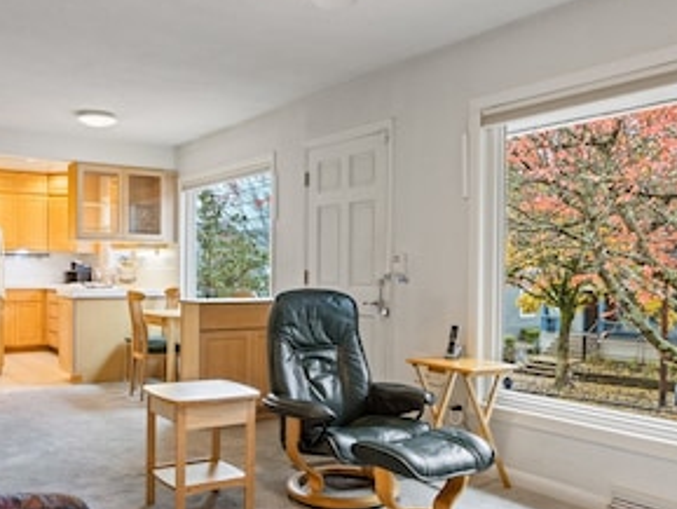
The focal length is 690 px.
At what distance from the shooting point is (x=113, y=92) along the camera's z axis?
5259mm

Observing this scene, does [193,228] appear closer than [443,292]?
No

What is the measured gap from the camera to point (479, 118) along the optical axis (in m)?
4.00

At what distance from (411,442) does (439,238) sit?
1.62 meters

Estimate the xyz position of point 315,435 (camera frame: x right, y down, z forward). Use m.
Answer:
(-0.12, 0.85, 3.25)

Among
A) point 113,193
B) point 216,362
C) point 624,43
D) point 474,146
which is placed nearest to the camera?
point 624,43

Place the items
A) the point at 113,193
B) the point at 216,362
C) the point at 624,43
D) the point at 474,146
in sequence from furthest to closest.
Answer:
the point at 113,193, the point at 216,362, the point at 474,146, the point at 624,43

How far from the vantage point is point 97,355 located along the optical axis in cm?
679

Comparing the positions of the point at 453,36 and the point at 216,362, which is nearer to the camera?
the point at 453,36

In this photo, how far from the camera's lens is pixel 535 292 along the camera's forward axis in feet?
13.0

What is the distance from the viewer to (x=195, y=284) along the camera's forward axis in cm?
744

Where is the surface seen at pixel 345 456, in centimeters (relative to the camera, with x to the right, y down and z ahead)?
(2, 86, 293)

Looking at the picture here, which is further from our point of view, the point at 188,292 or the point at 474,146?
the point at 188,292

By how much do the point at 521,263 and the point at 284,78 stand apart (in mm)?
2147

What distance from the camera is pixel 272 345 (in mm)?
3496

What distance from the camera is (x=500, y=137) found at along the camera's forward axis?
13.2ft

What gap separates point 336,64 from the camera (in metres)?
4.65

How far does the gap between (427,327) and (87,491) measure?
7.14 ft

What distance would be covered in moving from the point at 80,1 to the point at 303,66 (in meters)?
1.60

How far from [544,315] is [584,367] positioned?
35 cm

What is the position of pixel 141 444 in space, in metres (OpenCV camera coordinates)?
(-1.27, 1.22, 4.35)

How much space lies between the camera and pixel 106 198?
710 centimetres

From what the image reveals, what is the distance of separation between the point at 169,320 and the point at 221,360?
1062 mm
